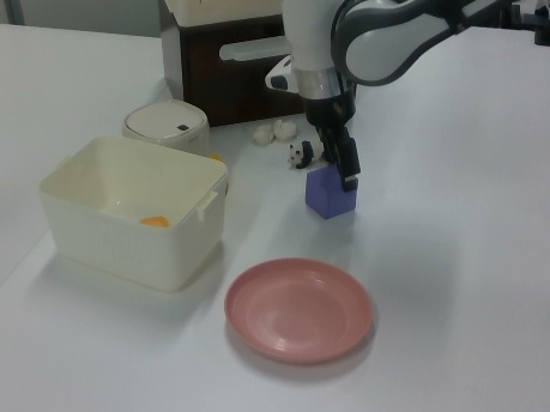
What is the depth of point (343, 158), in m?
1.074
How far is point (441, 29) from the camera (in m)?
0.864
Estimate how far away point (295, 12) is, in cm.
97.5
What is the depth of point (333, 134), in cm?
108.8
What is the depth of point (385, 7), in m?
0.889
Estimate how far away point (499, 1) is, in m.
0.838
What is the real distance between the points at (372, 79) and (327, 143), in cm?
20.7
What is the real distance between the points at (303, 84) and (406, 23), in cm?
20.7
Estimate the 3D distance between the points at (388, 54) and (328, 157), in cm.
34.0
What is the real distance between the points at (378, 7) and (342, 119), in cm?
21.4
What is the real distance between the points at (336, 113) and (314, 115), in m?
0.032
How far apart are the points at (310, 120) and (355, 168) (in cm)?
9.7
